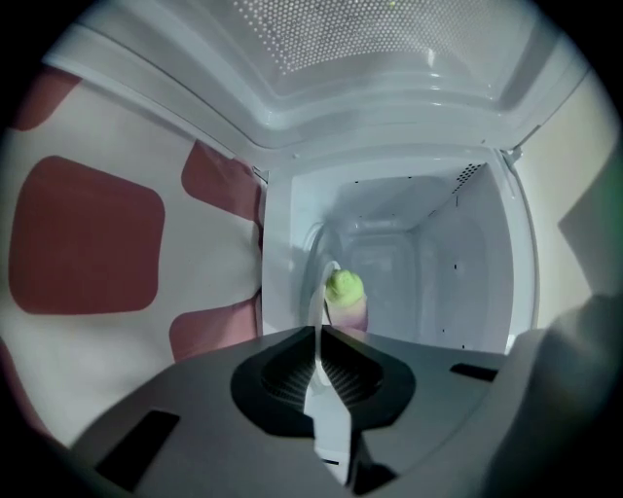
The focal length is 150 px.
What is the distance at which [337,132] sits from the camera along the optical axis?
85 mm

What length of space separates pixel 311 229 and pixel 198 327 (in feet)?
0.44

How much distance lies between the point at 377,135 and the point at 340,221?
0.20 metres

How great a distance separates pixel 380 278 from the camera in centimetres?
32.3

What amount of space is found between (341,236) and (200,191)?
0.29m

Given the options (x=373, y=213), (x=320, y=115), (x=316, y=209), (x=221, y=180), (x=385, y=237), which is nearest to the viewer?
(x=320, y=115)

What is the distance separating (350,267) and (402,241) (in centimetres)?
13.7

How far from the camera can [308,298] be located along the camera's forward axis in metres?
0.14

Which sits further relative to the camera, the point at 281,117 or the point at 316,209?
the point at 316,209

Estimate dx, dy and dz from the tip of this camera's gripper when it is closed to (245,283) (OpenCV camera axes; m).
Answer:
(-0.070, -0.024, 0.016)

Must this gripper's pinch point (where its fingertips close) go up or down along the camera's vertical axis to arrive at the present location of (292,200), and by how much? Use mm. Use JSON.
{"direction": "up", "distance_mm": 97}

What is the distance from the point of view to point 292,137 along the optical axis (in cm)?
8.9

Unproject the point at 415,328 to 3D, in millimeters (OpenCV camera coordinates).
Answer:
(229, 174, 269)

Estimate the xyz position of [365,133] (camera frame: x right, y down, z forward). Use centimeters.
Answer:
(3.7, -8.3, 8.4)

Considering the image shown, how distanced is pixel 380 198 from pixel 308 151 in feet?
0.47

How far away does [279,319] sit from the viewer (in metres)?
0.11

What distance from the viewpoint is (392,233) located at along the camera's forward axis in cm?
31.5

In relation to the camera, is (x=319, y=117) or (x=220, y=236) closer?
(x=319, y=117)

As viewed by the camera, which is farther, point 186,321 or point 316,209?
point 316,209

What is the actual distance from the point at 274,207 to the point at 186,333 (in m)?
0.12

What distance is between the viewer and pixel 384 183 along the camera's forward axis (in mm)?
150

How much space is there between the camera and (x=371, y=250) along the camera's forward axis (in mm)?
336

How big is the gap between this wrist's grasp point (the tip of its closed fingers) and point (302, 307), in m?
0.02

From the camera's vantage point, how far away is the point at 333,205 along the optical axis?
0.681 ft

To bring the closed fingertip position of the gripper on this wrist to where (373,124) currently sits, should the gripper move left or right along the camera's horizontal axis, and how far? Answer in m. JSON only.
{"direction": "right", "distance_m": 0.032}

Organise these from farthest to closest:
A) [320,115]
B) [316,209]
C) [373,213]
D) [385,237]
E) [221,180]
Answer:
[385,237] > [373,213] > [316,209] > [221,180] > [320,115]

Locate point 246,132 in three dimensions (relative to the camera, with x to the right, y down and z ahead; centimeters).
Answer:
(-4.5, -8.0, 7.9)
